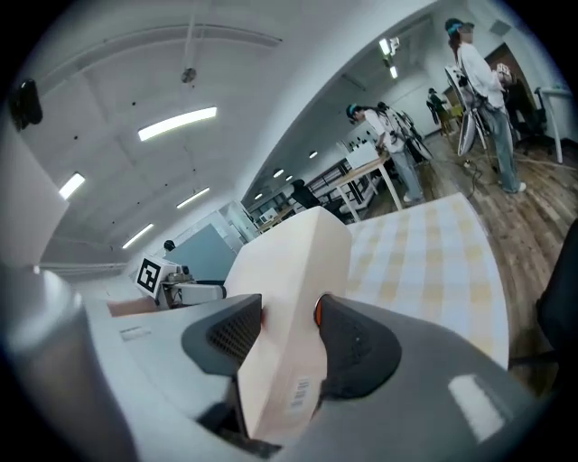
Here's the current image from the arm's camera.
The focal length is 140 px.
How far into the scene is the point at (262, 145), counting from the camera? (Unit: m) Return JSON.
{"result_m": 3.03}
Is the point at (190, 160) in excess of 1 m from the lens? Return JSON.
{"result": true}
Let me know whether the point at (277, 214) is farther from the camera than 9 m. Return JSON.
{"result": false}
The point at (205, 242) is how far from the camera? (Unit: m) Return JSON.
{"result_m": 0.49}
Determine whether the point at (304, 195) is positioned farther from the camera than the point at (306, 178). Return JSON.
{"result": false}
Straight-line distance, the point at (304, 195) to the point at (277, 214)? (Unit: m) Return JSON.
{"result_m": 1.30}
